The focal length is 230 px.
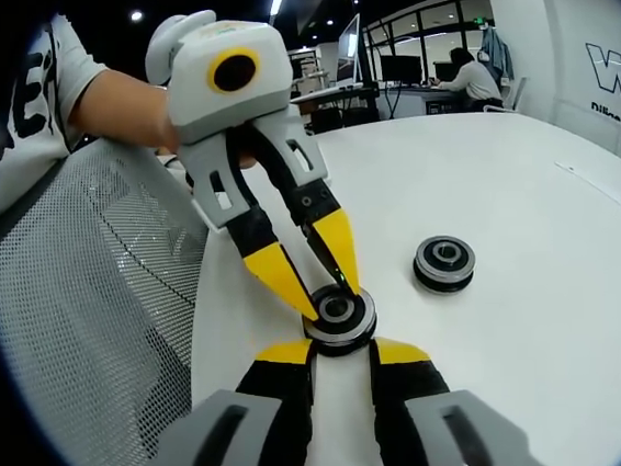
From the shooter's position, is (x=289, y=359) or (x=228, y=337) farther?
(x=228, y=337)

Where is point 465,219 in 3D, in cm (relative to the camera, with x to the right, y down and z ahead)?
(14.2, -1.2, 17.9)

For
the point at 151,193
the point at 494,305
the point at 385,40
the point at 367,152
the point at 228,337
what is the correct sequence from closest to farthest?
the point at 494,305
the point at 228,337
the point at 151,193
the point at 367,152
the point at 385,40

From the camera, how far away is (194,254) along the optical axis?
0.794ft

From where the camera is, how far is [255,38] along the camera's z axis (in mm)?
78

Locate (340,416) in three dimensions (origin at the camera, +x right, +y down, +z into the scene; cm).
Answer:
(1.2, 8.9, 8.7)

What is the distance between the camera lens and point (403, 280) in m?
0.147

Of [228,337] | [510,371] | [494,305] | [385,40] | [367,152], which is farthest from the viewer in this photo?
[385,40]

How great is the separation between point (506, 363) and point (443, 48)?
4.088m

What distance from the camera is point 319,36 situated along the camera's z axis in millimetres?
3486

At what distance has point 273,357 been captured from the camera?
0.295 feet

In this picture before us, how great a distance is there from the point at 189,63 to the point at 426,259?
0.565ft

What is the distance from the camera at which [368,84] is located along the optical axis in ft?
1.993

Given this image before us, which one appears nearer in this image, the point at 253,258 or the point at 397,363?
the point at 397,363

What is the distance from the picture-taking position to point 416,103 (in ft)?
5.280

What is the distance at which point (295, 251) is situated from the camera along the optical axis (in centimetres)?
20.1

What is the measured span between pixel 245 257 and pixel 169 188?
22.0 cm

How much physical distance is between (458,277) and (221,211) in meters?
0.142

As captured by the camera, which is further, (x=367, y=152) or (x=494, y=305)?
(x=367, y=152)

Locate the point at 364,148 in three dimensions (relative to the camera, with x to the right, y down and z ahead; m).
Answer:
(0.098, -0.156, 0.400)

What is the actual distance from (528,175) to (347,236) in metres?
0.310

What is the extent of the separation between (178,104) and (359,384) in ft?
0.538

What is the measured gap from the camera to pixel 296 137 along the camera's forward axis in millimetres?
133
